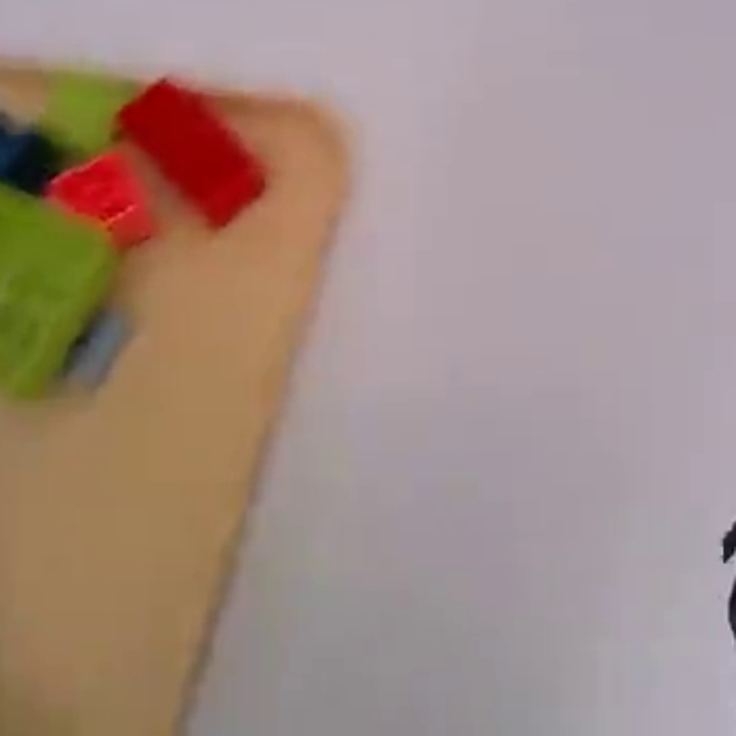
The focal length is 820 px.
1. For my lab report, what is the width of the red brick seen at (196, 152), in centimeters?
Close to 3.2 centimeters.
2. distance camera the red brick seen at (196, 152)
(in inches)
Estimated at 12.9 inches.
